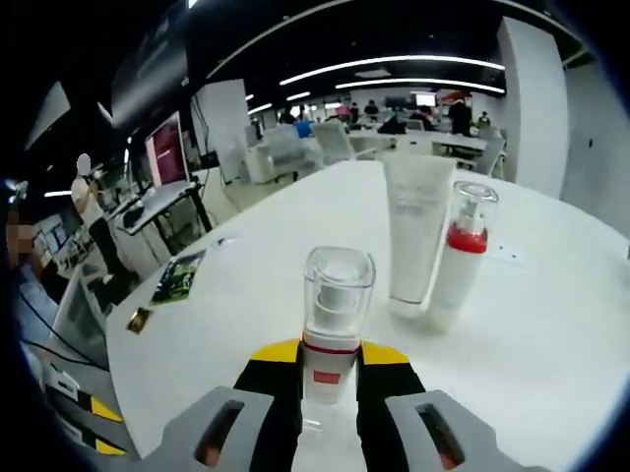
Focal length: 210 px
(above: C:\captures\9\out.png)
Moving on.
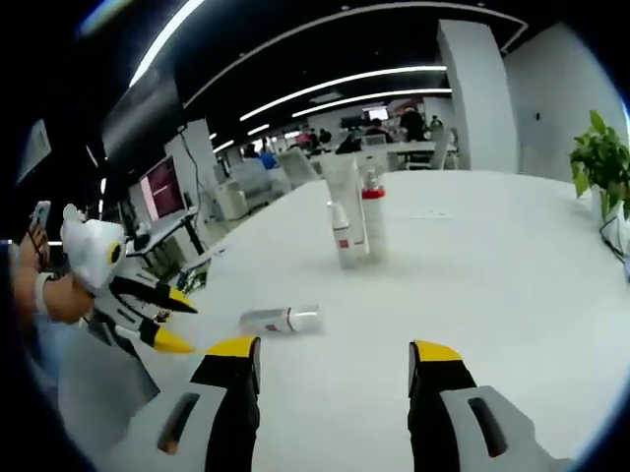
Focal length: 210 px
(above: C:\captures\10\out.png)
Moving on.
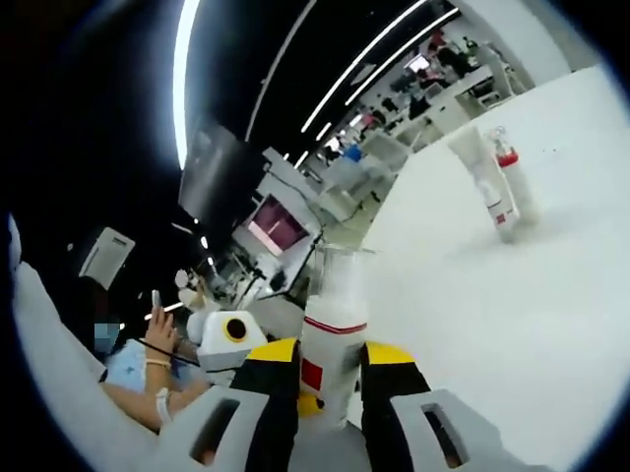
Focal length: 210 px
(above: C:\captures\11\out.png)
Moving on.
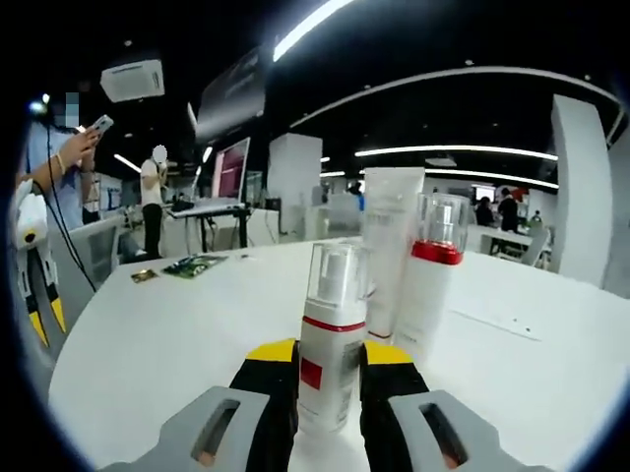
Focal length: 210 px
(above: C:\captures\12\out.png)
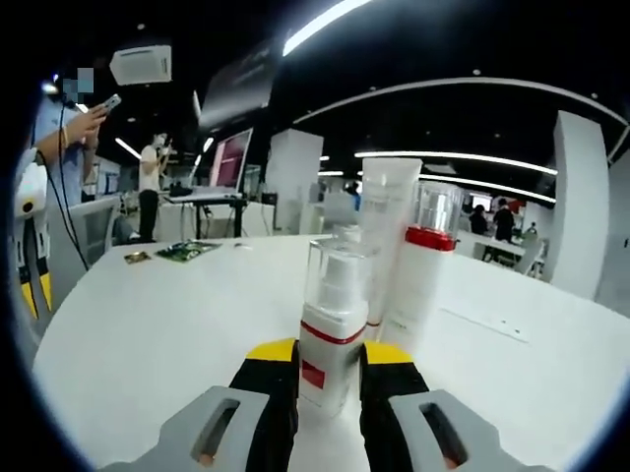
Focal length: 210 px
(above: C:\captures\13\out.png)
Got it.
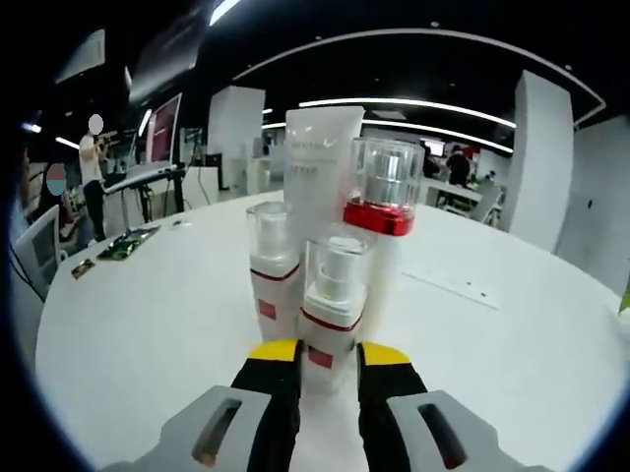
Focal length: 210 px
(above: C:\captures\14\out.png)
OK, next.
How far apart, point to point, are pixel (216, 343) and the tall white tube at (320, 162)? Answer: It's about 0.18 metres.
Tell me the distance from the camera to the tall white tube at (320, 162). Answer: I'd estimate 0.12 metres.
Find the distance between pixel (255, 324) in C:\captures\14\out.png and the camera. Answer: The camera is 0.19 metres from pixel (255, 324) in C:\captures\14\out.png.
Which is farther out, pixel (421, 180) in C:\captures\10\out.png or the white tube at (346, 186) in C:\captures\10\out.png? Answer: It would be pixel (421, 180) in C:\captures\10\out.png.
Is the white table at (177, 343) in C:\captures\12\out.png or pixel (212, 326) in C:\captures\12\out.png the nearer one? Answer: Going with the white table at (177, 343) in C:\captures\12\out.png.
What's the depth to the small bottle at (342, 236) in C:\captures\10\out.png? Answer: Somewhere near 0.34 metres.
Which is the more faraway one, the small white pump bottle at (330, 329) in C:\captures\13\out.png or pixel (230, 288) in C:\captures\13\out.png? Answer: Pixel (230, 288) in C:\captures\13\out.png is deeper.
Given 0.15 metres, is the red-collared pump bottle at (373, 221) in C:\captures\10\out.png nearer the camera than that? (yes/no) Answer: No.
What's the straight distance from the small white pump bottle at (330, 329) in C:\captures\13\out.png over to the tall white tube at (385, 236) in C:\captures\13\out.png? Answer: 0.11 metres
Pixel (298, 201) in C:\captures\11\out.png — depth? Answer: I'd say 4.66 metres.
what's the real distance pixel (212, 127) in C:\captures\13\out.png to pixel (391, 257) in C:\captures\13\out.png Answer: Roughly 0.92 metres in a straight line.
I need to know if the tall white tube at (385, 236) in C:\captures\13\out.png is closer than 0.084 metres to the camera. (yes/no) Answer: No.
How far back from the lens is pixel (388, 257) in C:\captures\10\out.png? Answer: 0.38 metres from the camera.
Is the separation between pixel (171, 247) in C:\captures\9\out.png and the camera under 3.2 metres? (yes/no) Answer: Yes.
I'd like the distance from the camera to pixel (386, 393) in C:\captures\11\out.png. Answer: 0.06 metres or so.
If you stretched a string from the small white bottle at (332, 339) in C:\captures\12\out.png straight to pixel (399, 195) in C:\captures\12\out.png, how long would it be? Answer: About 0.12 metres.
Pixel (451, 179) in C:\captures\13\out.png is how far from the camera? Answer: It's 4.51 metres away.
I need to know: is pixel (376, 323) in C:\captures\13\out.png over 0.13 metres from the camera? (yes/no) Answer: Yes.
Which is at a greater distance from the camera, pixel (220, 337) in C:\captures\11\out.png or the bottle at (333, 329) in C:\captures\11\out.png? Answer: Pixel (220, 337) in C:\captures\11\out.png is the more distant one.
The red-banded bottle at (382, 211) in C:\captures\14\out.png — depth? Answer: It's 0.10 metres away.
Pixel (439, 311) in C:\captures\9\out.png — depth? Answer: The depth is 0.19 metres.
